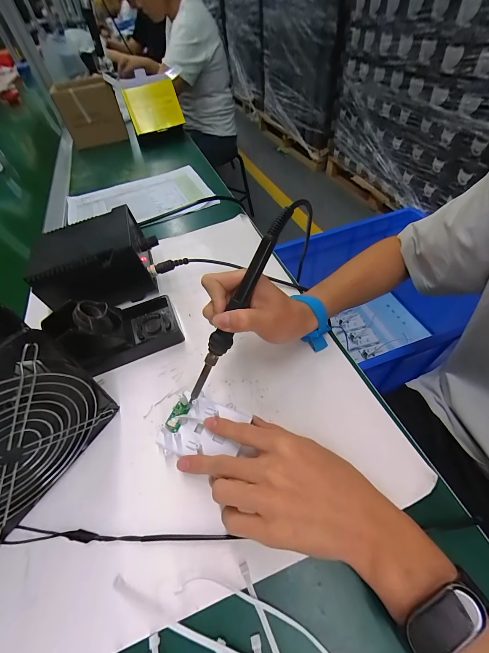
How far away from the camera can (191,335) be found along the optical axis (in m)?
0.351

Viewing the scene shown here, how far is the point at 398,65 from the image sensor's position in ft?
3.395

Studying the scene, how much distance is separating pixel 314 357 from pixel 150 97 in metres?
0.769

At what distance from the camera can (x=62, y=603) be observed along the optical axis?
0.199 m

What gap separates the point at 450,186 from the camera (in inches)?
42.54

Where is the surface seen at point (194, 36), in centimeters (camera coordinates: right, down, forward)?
(-16.4, -95.3, 87.1)

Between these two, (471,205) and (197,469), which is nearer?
(197,469)

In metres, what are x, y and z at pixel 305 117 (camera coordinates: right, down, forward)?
(0.392, -1.334, 1.695)

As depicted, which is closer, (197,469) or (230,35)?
(197,469)

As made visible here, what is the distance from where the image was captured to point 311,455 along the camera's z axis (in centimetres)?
20.6

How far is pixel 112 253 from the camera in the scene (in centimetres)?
33.3

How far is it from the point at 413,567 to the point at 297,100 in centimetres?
236.0

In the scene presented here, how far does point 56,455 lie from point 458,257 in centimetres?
46.2

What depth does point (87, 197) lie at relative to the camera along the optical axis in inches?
23.33

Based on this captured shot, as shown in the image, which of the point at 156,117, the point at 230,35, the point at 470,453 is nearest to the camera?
the point at 470,453

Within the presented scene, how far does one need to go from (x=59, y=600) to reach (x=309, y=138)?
7.404 ft

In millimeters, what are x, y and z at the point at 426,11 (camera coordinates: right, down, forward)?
(611, -1059, 891)

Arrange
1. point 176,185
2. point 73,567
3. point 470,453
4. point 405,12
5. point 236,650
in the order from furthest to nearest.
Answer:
point 405,12 → point 176,185 → point 470,453 → point 73,567 → point 236,650

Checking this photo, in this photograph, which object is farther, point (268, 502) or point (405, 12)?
point (405, 12)

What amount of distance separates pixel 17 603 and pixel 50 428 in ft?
0.418

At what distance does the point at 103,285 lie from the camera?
1.172ft

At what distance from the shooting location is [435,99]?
97.3 cm

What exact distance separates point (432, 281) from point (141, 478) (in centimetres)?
41.2
